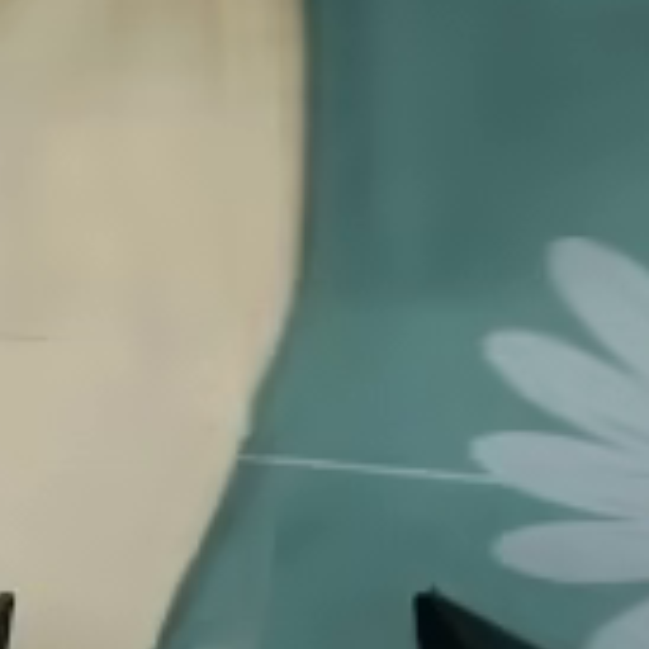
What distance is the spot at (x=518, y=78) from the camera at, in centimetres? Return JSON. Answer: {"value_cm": 16.5}
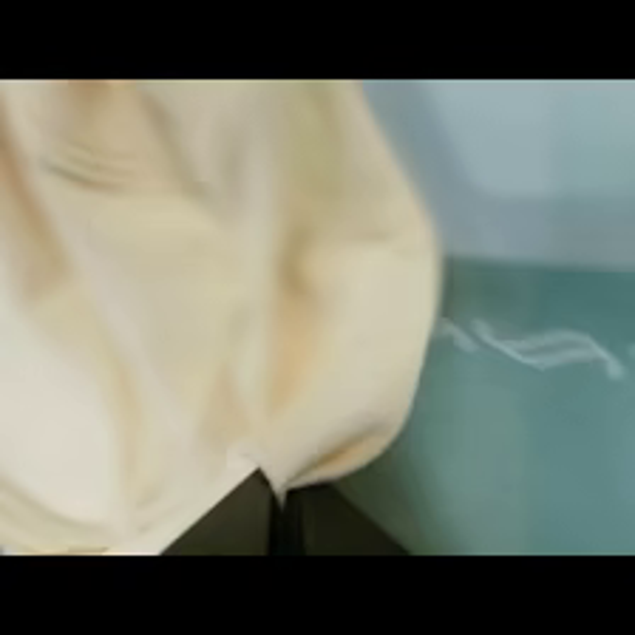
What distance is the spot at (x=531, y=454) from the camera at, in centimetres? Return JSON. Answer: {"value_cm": 17.4}
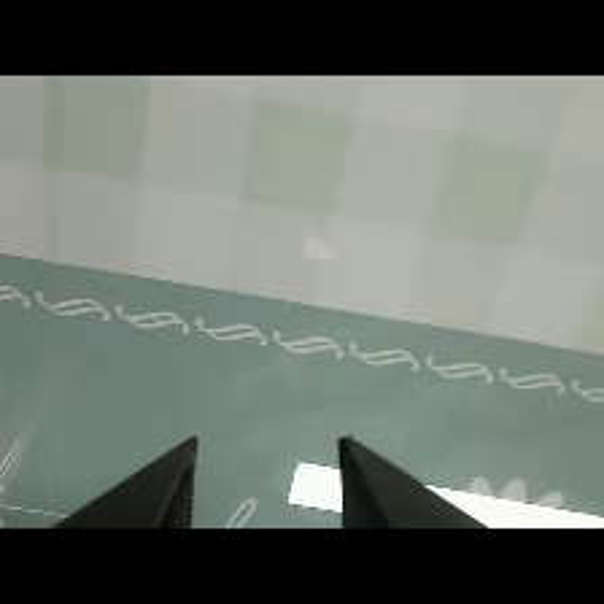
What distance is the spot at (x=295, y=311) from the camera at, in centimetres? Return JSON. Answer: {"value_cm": 27.4}
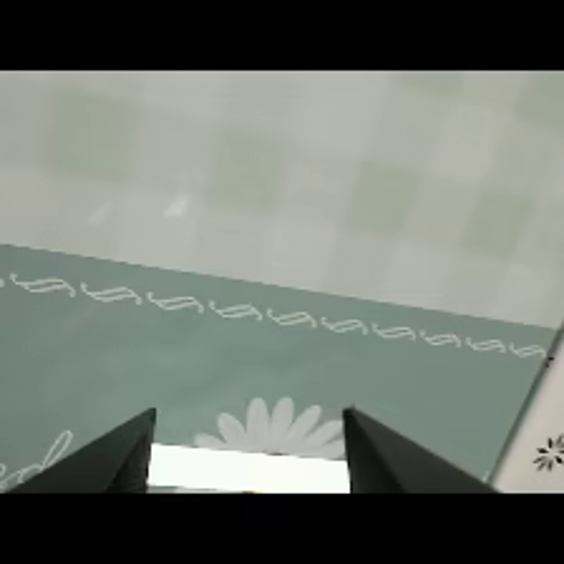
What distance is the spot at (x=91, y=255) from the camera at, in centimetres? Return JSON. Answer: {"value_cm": 30.4}
